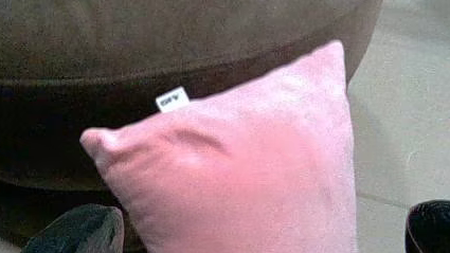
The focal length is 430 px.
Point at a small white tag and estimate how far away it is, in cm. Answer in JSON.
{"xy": [174, 97], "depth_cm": 40.4}
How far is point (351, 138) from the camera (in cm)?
47.2
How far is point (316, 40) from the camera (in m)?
0.501
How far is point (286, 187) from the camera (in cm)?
41.0
